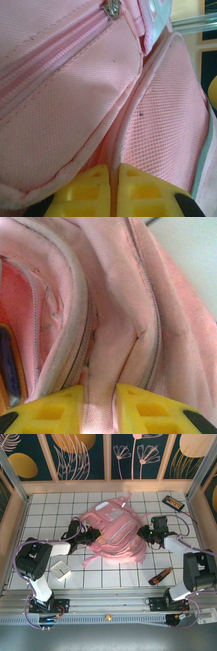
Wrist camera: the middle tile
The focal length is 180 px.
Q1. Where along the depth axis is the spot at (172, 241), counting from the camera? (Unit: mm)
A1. 146 mm

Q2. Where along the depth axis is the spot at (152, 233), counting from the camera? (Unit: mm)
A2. 154 mm

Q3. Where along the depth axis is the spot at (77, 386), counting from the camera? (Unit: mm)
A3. 84 mm

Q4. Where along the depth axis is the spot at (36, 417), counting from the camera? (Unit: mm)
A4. 61 mm

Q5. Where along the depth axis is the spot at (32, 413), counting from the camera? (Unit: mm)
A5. 62 mm

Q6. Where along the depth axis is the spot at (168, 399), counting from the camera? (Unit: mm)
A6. 73 mm

